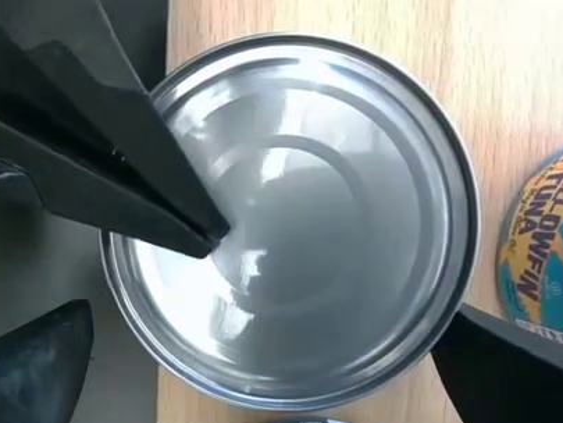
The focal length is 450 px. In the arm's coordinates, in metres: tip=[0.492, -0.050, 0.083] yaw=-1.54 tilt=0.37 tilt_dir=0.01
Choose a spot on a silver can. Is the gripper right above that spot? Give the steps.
Silver can: pixel (292, 220)
Going straight down, the gripper lands at: (269, 325)
Offset right in the image ~ 0.005 m
Offset up in the image ~ 0.025 m
Image right, in the arm's axes = (cos(yaw), sin(yaw)) = (cos(-1.54), sin(-1.54)) = (0.031, -1.000)
Image up, in the arm's axes = (-sin(yaw), cos(yaw)) = (1.000, 0.031)
Move = offset right * image right + offset up * image up = 0.005 * (0.031, -1.000) + 0.025 * (1.000, 0.031) = (0.025, -0.004) m
Goal = tip + move = (0.492, -0.050) + (0.025, -0.004) = (0.517, -0.054) m
Length of the move = sqrt(0.025**2 + (-0.004)**2) = 0.025 m
Lined up (within 0.02 m)? 0.025 >= 0.02, so no
